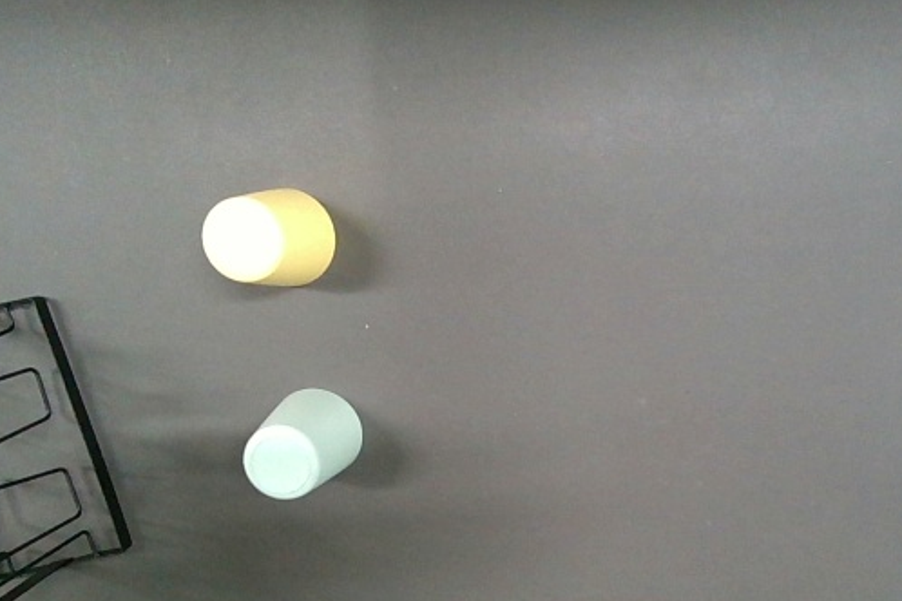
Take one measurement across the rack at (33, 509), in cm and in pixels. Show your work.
Real size ≈ 25.0 cm
Opposite edges: (36, 297), (36, 585)
Apparent size = 585 - 297 = 288 px
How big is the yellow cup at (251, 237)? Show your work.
Real size ≈ 10.1 cm
Opposite edges: (201, 237), (334, 237)
Apparent size = 334 - 201 = 133 px
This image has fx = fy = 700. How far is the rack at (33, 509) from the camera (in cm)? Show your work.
Depth = focal length · real size / apparent size = 700 · 25.0 / 288 = 60.8 cm
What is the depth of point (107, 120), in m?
0.533
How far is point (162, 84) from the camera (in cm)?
52.6
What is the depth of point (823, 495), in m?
0.591
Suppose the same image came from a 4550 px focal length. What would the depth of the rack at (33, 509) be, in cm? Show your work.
Depth = focal length · real size / apparent size = 4550 · 25.0 / 288 = 395.0 cm
